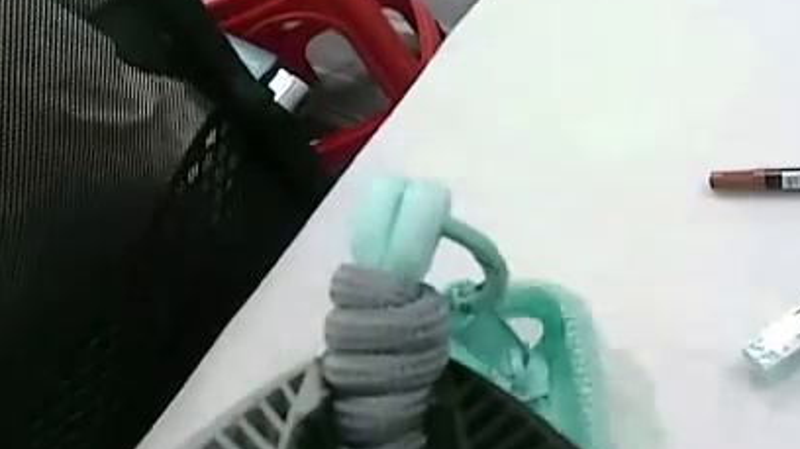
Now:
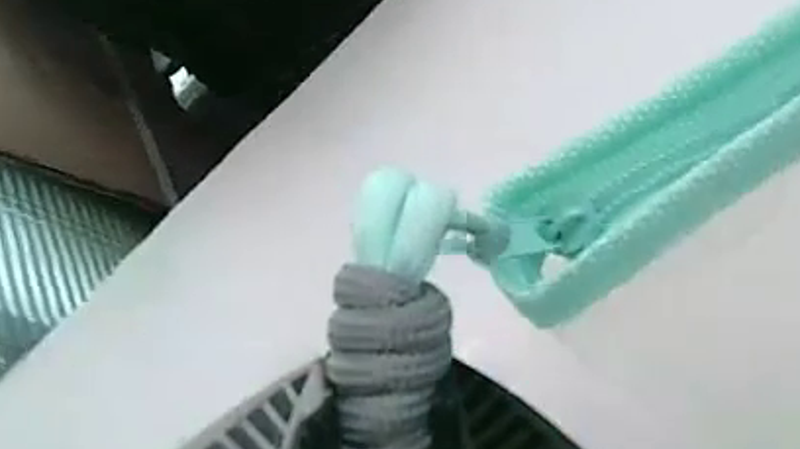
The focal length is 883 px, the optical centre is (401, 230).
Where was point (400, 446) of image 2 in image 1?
moved
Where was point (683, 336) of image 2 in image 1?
out of view
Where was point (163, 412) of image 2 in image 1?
out of view
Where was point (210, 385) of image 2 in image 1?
out of view
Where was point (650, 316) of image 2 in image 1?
out of view
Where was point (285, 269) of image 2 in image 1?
out of view
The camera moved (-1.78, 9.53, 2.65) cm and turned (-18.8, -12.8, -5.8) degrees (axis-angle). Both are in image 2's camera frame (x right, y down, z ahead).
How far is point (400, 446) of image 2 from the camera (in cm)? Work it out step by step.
Same point in image 1: it moved, so can't triangulate
Depth ≈ 12.2 cm
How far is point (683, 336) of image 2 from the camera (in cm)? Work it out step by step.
Same point in image 1: out of view, so can't triangulate
Depth ≈ 35.0 cm
